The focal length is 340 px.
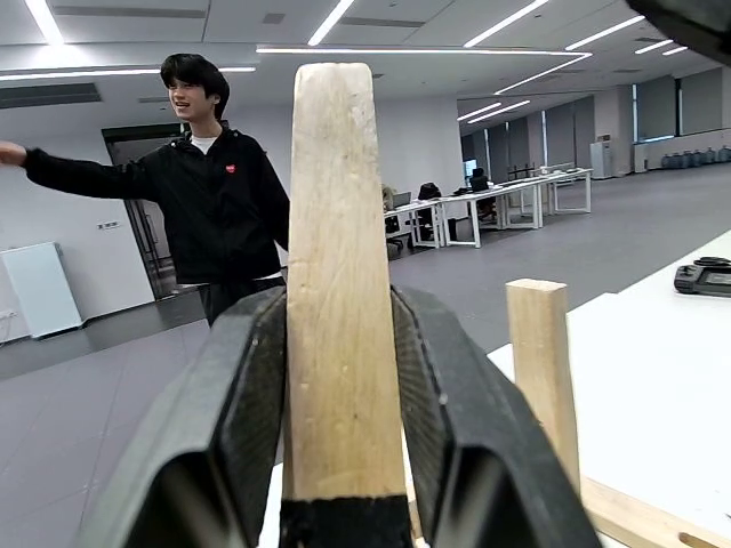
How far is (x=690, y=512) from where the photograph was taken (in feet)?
0.975

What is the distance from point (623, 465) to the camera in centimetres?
35.8

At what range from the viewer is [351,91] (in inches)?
4.38

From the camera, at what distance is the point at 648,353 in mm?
538

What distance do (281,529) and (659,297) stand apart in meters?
0.927

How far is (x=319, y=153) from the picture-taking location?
10.5 centimetres

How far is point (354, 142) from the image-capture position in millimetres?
106

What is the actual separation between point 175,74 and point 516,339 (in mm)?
1278

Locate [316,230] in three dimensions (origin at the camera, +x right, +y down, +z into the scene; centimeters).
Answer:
(-1.1, -1.5, 9.7)

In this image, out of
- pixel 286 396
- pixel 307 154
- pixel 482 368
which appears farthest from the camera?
pixel 307 154

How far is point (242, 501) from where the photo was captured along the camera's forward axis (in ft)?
0.192

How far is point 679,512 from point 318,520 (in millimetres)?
399

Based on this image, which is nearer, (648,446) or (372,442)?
(372,442)

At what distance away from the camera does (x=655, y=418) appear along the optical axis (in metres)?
0.411

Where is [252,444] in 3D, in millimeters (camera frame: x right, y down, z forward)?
(-19, 29, 63)

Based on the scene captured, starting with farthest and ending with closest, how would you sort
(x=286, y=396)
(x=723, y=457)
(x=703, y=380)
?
(x=703, y=380) > (x=723, y=457) > (x=286, y=396)

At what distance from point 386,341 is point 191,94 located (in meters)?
1.306

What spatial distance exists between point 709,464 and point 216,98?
1.402 meters

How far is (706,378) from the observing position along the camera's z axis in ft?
1.501

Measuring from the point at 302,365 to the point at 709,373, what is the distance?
24.75 inches

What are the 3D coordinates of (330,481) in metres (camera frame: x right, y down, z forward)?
(-0.006, 0.044, 0.077)

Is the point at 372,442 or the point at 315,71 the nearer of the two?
the point at 372,442
